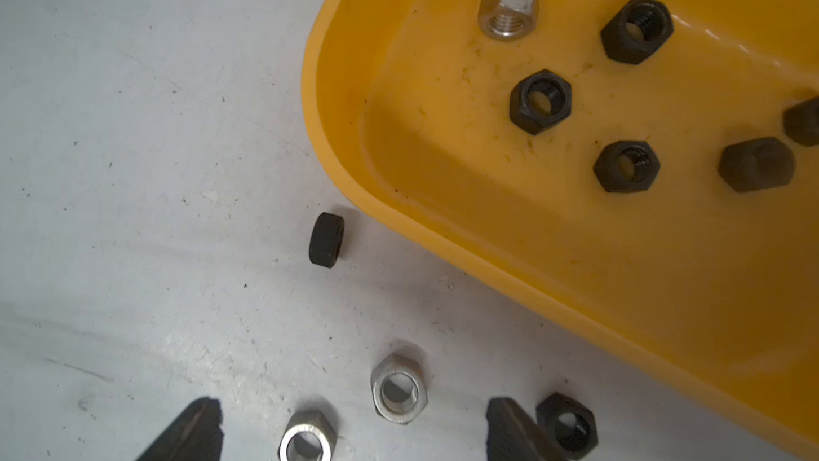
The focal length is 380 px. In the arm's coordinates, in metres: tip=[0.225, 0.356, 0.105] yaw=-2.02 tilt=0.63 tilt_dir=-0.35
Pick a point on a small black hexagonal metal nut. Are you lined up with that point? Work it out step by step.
Small black hexagonal metal nut: pixel (539, 95)
Spot straight below the gripper: (369, 347)
Error right in the picture: about 0.083 m
Error up in the picture: about 0.112 m
Picture right, in the arm's axes = (cos(yaw), sin(yaw)) = (cos(-2.02), sin(-2.02)) = (-0.434, -0.901)
Picture up, in the arm's axes = (-sin(yaw), cos(yaw)) = (0.901, -0.434)
Move = error right * picture right + error up * picture up = 0.083 * (-0.434, -0.901) + 0.112 * (0.901, -0.434) = (0.065, -0.123) m
Goal = tip + move = (0.225, 0.356) + (0.065, -0.123) = (0.290, 0.233) m
Distance to move = sqrt(0.065^2 + (-0.123)^2) = 0.139 m
Lined up (within 0.02 m)? 0.139 >= 0.02, so no
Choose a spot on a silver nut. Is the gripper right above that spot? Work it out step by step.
Silver nut: pixel (509, 3)
Spot straight below the gripper: (369, 347)
Error right in the picture: about 0.064 m
Error up in the picture: about 0.144 m
Picture right, in the arm's axes = (cos(yaw), sin(yaw)) = (cos(-2.02), sin(-2.02)) = (-0.434, -0.901)
Picture up, in the arm's axes = (-sin(yaw), cos(yaw)) = (0.901, -0.434)
Move = error right * picture right + error up * picture up = 0.064 * (-0.434, -0.901) + 0.144 * (0.901, -0.434) = (0.102, -0.120) m
Goal = tip + move = (0.225, 0.356) + (0.102, -0.120) = (0.327, 0.236) m
Distance to move = sqrt(0.102^2 + (-0.120)^2) = 0.157 m
Lined up (within 0.02 m)? 0.157 >= 0.02, so no
